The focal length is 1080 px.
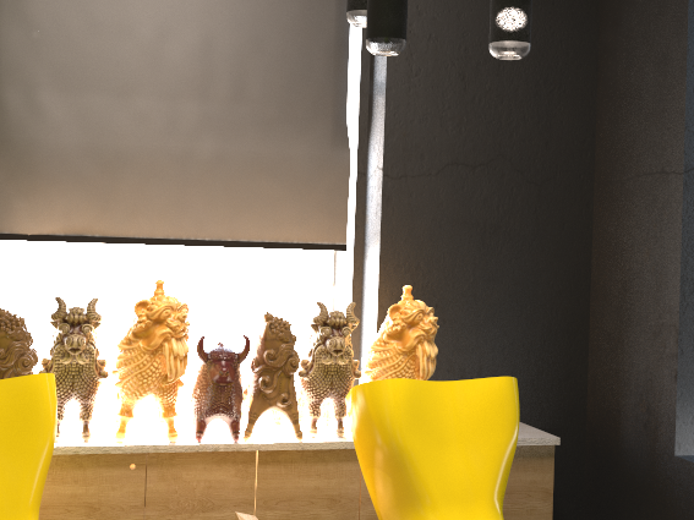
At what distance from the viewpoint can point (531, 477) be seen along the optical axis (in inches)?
193

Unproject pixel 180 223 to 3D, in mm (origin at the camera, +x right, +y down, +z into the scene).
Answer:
(-765, -168, 4934)

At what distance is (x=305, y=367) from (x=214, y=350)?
43 centimetres

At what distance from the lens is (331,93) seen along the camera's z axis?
5149mm

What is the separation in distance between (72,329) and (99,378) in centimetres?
24

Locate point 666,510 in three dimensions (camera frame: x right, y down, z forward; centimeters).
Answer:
(136, 107, 485)

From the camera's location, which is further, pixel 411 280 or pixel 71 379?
pixel 411 280

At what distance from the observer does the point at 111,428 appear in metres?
4.55

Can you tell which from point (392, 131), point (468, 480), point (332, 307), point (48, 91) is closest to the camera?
point (468, 480)

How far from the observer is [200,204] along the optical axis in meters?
4.96

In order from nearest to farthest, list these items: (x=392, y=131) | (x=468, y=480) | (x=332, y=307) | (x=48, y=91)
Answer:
(x=468, y=480), (x=48, y=91), (x=392, y=131), (x=332, y=307)

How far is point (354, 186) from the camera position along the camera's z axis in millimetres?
5234

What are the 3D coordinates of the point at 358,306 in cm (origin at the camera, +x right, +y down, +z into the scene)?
(5, 22, 525)

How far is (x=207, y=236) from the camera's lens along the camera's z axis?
498cm

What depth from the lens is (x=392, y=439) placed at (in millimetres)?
3878

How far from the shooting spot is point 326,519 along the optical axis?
459cm

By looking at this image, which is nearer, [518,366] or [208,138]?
[208,138]

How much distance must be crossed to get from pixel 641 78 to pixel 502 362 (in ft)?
4.83

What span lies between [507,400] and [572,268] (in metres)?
1.47

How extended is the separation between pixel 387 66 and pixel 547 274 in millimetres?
1282

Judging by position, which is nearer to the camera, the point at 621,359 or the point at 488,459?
the point at 488,459

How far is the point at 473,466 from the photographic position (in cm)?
401

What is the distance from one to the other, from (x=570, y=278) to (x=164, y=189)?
202 centimetres
